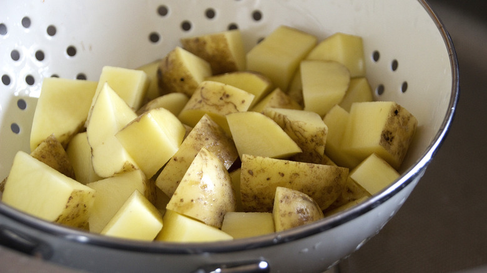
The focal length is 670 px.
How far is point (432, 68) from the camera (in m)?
0.322
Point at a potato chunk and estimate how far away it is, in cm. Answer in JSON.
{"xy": [288, 177], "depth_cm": 31.8}
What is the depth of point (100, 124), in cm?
33.2
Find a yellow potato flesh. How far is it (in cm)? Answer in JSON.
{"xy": [106, 131], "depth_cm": 33.0}
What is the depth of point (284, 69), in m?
0.386
